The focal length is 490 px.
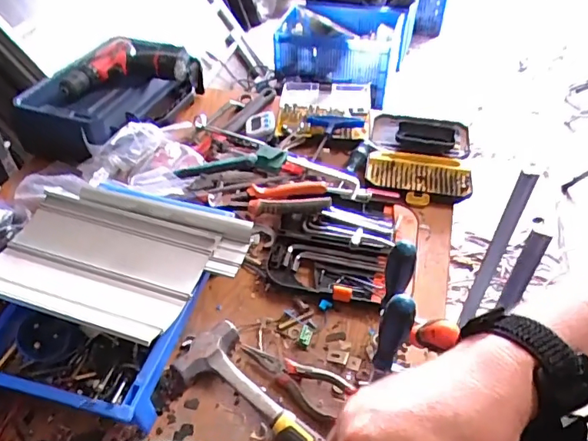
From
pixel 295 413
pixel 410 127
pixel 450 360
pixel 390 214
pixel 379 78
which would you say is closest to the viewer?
pixel 450 360

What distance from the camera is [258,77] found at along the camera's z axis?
2.095 metres

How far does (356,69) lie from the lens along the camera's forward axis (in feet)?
6.878

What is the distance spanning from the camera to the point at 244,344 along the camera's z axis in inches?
25.43

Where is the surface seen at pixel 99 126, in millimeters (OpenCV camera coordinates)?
(-331, -160, 830)

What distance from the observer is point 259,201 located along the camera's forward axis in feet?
2.486

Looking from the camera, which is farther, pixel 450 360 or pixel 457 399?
pixel 450 360

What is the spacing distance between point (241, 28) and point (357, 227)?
1.768 m

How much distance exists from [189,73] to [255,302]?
1.629 ft

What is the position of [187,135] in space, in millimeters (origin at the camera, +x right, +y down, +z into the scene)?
(-195, -157, 902)

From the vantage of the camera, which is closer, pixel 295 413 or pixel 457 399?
pixel 457 399

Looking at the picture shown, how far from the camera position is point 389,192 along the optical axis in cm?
82.2

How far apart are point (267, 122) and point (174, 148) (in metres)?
0.180

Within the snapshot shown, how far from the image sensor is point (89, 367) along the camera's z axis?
0.552m

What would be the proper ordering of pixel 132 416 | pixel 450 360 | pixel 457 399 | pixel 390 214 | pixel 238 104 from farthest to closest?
pixel 238 104 → pixel 390 214 → pixel 132 416 → pixel 450 360 → pixel 457 399

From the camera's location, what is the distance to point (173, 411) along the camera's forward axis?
0.585 metres

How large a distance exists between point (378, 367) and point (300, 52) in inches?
68.81

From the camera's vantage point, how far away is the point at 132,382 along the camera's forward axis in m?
0.531

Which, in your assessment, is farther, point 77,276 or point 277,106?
point 277,106

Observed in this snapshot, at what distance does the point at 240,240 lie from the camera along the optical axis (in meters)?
0.641

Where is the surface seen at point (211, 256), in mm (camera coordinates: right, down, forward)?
(-103, 46, 613)

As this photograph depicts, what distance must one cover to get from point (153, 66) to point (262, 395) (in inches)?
24.21

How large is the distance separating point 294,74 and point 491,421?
2034 mm
